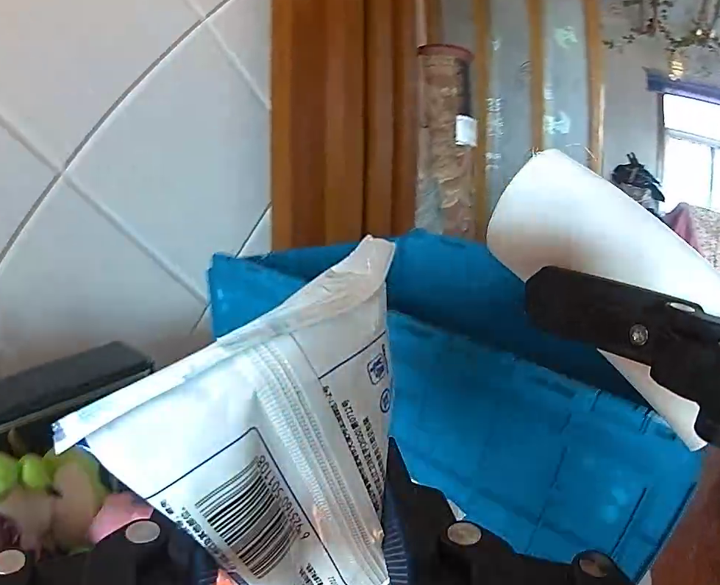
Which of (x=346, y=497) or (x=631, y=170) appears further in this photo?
(x=631, y=170)

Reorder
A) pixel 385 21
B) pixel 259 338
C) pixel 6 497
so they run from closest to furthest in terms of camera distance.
pixel 259 338, pixel 6 497, pixel 385 21

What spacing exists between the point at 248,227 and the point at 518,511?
0.821 meters

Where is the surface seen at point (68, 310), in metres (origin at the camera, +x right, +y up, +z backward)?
(-0.479, -0.022, -0.636)

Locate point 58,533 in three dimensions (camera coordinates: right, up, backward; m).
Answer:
(-0.295, -0.238, -0.328)

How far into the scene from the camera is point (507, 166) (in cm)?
156.3

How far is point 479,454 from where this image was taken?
296 millimetres

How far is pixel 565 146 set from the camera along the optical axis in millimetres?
1424

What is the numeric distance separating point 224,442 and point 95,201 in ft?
2.376

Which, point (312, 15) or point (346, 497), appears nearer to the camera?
point (346, 497)

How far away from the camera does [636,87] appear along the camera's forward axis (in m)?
3.095

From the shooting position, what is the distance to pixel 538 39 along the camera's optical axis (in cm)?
134.6

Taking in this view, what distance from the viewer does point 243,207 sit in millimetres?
933

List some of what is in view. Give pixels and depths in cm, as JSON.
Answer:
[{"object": "white barcoded pouch", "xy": [279, 424], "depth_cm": 8.6}]

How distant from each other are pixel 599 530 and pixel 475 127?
1369 mm

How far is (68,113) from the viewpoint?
1.876 feet

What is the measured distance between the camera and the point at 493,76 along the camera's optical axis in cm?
150.8

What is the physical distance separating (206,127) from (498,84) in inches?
45.86
